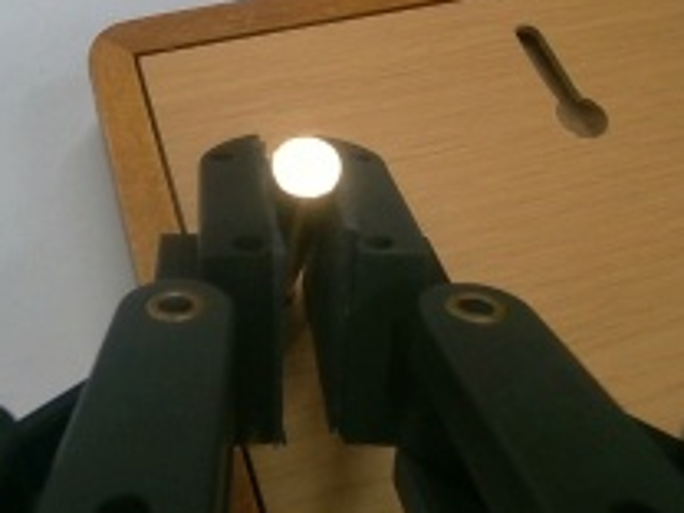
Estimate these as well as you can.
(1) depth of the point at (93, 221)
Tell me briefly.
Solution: About 13.7 cm.
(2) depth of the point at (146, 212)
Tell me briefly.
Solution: About 10.2 cm.
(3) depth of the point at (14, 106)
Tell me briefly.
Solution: About 14.7 cm.
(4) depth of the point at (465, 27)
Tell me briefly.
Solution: About 14.3 cm.
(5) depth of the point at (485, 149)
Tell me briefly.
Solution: About 13.0 cm.
